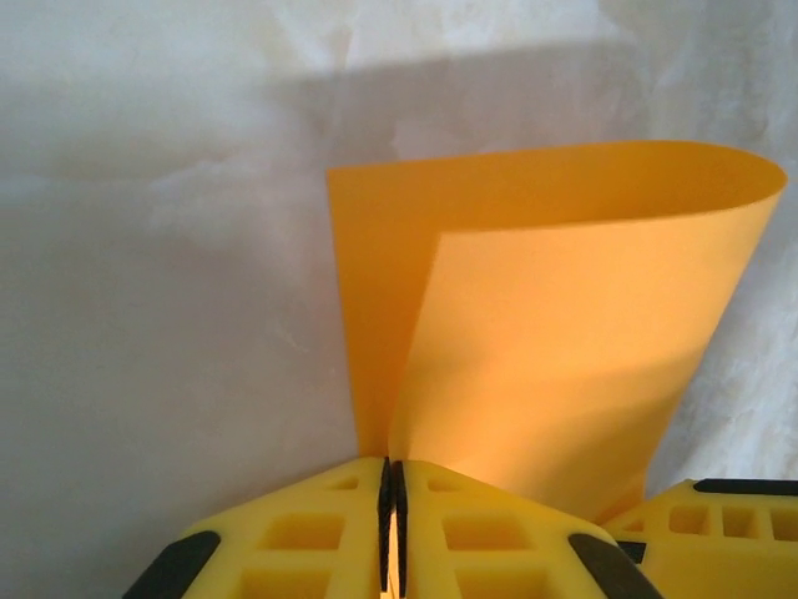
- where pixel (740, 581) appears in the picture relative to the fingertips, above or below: below
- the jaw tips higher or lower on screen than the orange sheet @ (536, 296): lower
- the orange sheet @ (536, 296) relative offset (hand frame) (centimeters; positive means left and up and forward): -2.7, +3.2, +1.7
